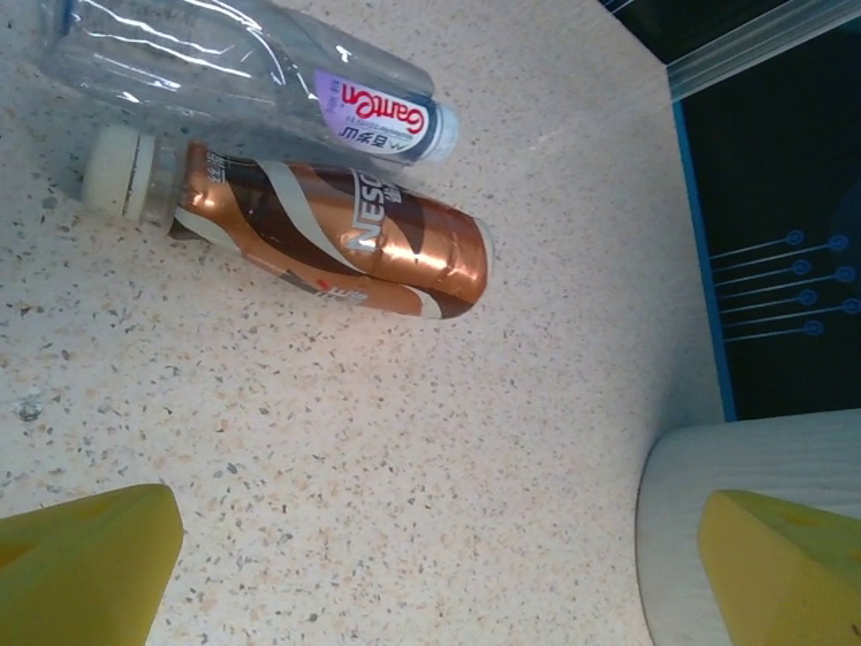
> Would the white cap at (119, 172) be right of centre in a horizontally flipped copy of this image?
yes
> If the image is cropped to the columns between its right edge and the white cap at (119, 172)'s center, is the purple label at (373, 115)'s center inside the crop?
yes
